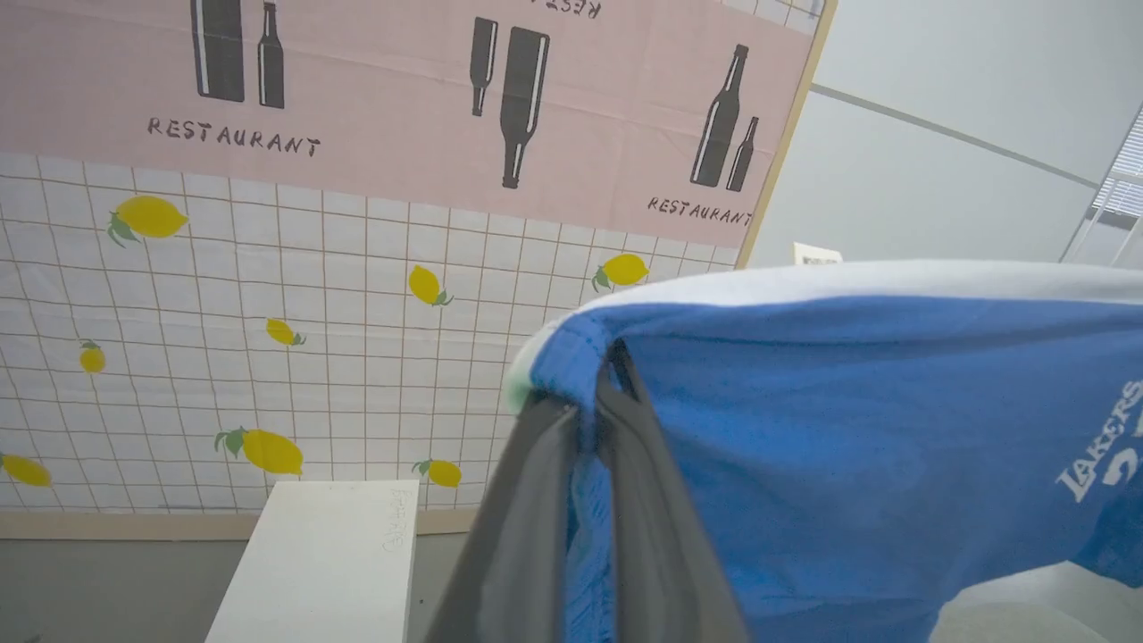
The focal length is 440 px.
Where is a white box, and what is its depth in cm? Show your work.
Location: (321, 563)
Edges: (239, 560), (412, 560)
Apparent size = 412 − 239 = 173 px
Real size ≈ 21.9 cm
Distance from the camera = focal length × real size ÷ apparent size = 440 × 21.9 ÷ 173 = 55.7 cm
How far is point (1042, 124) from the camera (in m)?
0.901
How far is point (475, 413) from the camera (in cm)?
69.0
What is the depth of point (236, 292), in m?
0.526
